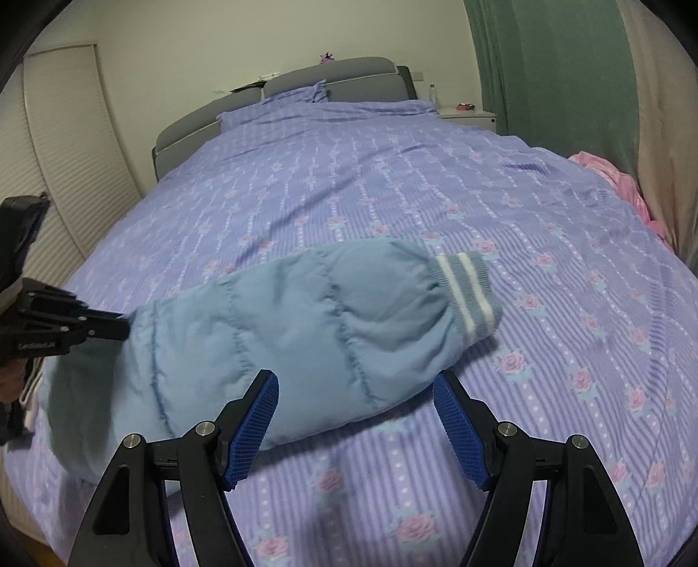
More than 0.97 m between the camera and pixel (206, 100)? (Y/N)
Y
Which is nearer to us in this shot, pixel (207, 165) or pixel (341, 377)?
pixel (341, 377)
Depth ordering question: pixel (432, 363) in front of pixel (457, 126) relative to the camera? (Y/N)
Y
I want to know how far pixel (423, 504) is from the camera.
about 0.121 m
